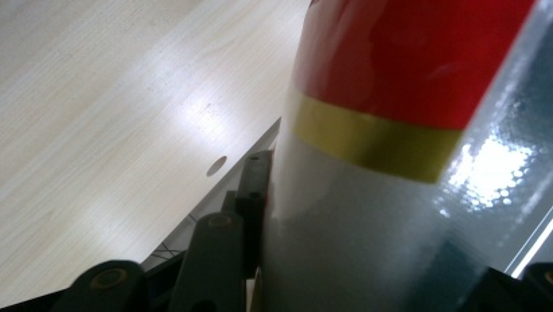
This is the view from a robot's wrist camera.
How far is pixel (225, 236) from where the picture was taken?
Roughly 68 millimetres from the viewpoint.
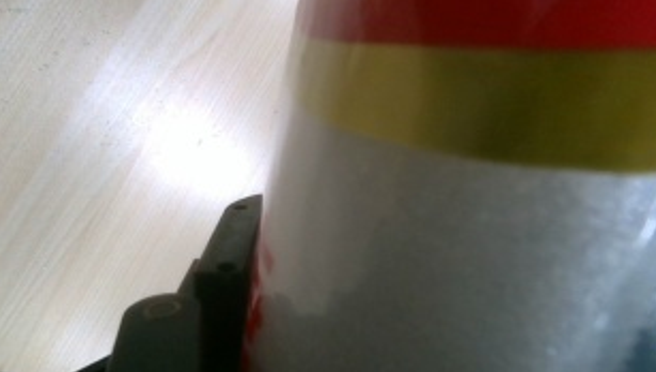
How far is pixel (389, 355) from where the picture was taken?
Roughly 61 millimetres from the viewpoint.
